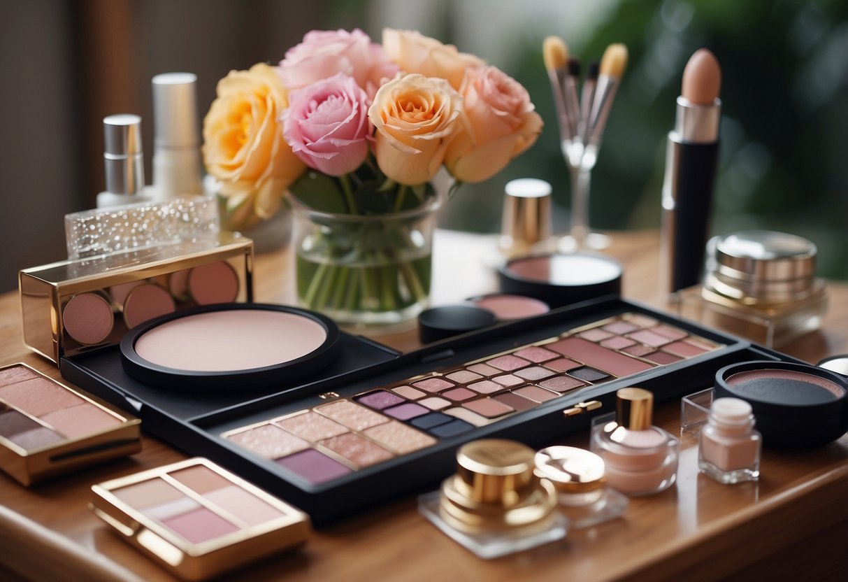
I need to know which is nearer the camera, the glass vase near (363, 263) or the clear glass perfume bottle near (635, 445).
Should be the clear glass perfume bottle.

Could you tell me whether the glass vase near (363, 263) would fit into a gap 1 in wide?
No

How wide do my fingers need to spread to hold the clear glass perfume bottle near (635, 445)?
That'd be about 1.1 in.

check: width of the bouquet of roses near (363, 140) < 10 in?
Yes

Which has the larger depth value, the round pink powder compact near (229, 348) or the makeup brush near (557, 82)?
That would be the makeup brush.

